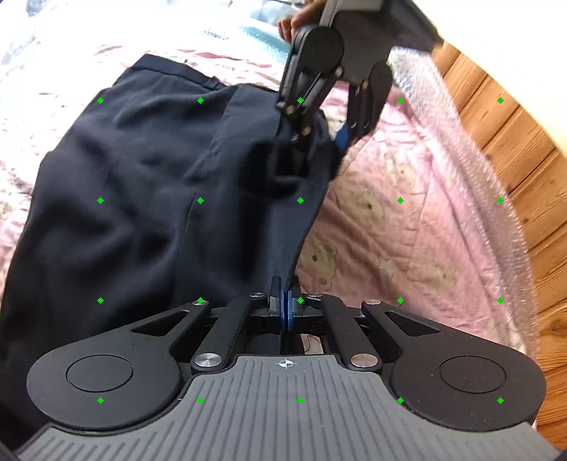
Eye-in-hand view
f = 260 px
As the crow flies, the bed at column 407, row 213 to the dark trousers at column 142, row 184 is 32.4 centimetres.
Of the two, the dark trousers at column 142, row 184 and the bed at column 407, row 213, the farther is the bed.
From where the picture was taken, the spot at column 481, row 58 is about 31.4 centimetres away.
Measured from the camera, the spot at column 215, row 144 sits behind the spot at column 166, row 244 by 5.7 centimetres.
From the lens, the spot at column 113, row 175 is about 22.1 centimetres away.
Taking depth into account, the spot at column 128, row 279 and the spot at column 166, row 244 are 4.5 centimetres apart.
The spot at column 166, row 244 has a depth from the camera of 20.6 centimetres.
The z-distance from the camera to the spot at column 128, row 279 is 18.2 centimetres.
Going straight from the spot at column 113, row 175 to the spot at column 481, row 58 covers 60.1 centimetres.
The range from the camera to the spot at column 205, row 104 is 29.8 centimetres.
